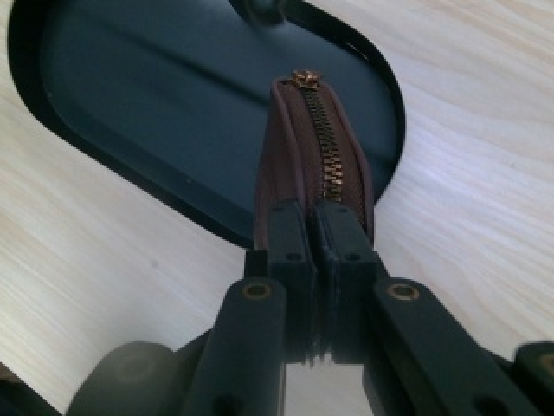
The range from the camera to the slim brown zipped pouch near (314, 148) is 0.15 meters.
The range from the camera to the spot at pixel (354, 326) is 0.08 meters.
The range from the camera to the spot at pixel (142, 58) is 0.28 meters.
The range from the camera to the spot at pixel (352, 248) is 0.09 meters.
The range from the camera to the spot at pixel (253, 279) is 0.08 meters.
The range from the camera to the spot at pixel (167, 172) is 0.27 meters.
